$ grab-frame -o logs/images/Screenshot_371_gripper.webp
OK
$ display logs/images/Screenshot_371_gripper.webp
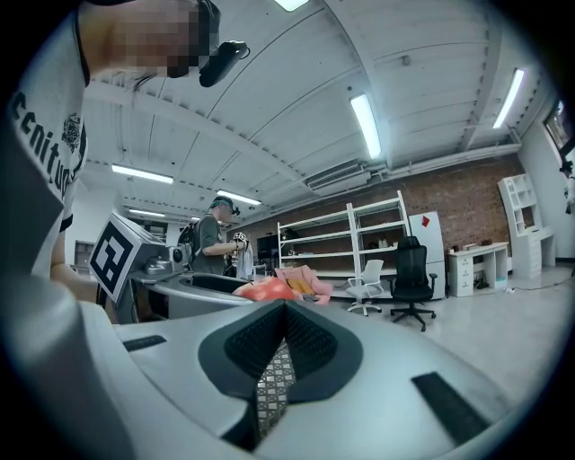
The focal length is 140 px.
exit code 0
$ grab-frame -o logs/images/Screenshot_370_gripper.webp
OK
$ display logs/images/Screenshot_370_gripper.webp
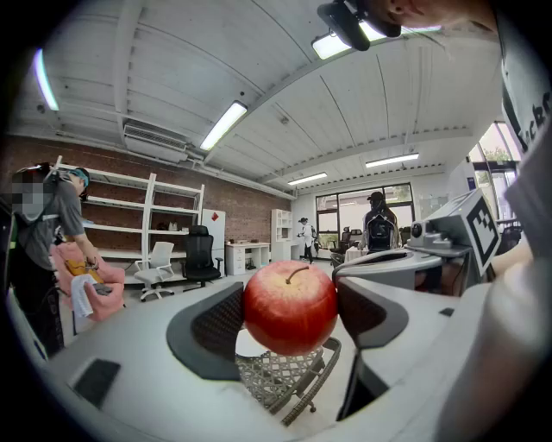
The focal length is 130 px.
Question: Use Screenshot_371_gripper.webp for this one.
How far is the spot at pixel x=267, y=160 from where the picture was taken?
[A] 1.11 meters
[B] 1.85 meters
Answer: B

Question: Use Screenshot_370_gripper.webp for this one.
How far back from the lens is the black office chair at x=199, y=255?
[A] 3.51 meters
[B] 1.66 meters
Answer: B

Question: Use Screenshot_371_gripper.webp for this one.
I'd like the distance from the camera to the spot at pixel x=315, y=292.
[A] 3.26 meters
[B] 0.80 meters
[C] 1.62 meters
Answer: C

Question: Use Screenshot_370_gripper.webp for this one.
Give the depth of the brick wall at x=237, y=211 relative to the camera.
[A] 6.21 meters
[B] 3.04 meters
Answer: B

